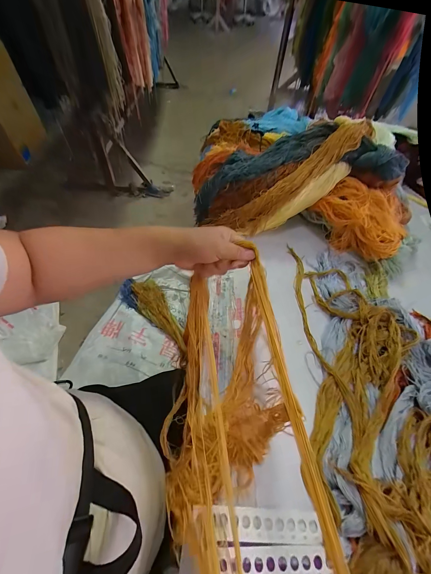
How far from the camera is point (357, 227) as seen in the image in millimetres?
505

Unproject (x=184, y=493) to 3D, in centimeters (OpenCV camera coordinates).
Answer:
(-3.8, 25.4, 29.7)

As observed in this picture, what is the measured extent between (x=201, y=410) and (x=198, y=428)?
0.91 inches

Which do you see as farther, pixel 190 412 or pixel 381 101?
pixel 381 101

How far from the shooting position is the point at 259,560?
273mm

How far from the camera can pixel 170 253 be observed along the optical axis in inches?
13.06

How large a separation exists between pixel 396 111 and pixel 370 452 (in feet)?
5.513

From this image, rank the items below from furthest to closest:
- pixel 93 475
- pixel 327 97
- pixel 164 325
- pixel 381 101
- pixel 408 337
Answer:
pixel 327 97 → pixel 381 101 → pixel 164 325 → pixel 408 337 → pixel 93 475

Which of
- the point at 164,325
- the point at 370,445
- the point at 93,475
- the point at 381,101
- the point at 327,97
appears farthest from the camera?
the point at 327,97

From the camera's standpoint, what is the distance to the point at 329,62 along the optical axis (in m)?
1.268

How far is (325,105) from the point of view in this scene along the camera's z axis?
1416 mm

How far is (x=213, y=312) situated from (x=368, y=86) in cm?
149.6

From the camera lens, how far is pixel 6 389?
0.569ft

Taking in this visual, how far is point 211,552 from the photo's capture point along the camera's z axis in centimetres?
25.2

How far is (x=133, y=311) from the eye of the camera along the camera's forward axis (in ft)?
3.557

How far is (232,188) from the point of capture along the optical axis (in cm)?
52.7

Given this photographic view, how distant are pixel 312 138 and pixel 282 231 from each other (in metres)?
0.200

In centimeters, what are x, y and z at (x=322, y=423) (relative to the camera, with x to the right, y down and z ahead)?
(15.5, 19.7, 35.1)

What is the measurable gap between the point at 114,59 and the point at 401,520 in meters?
1.576

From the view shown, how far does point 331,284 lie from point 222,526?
418mm

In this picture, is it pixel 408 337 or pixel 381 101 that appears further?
pixel 381 101

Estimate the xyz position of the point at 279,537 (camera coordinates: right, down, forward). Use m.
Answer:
(0.075, 0.293, 0.284)

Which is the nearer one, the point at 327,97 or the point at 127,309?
the point at 127,309
